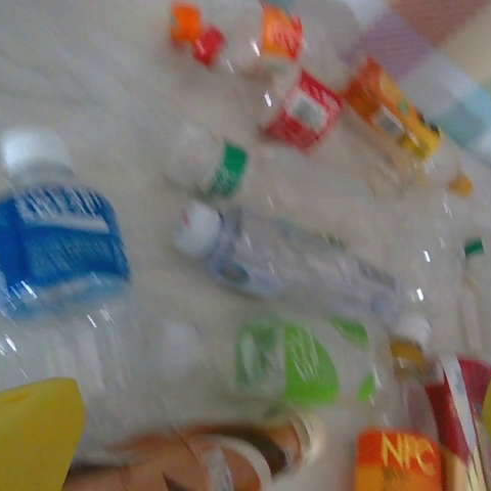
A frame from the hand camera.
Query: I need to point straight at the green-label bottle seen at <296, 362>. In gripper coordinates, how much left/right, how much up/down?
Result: In the end effector's frame, pointing the fingers straight at the green-label bottle seen at <296, 362> calls for a shift of 0.9 centimeters right and 9.0 centimeters down.
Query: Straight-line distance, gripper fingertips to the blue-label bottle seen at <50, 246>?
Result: roughly 13.5 centimeters
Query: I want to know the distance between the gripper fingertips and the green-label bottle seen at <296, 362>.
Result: The green-label bottle seen at <296, 362> is 14.3 centimeters away.
